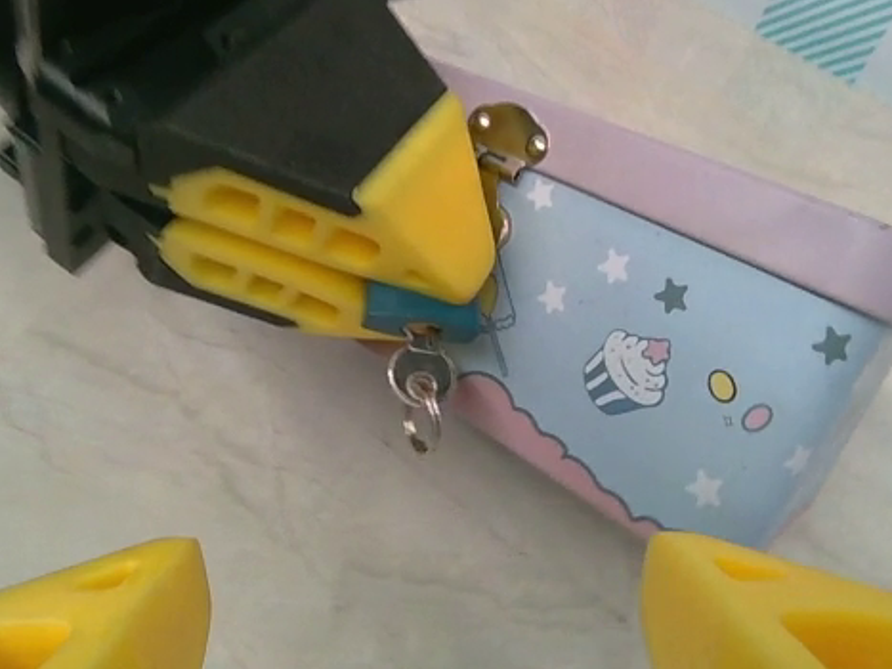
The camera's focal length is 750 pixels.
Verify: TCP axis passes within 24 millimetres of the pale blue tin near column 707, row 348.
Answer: No.
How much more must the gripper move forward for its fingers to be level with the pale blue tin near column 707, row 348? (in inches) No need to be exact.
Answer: Approx. 2 inches.
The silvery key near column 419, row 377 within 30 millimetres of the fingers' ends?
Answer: No.
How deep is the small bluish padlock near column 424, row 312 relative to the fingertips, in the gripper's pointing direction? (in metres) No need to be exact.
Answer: Approx. 0.07 metres.
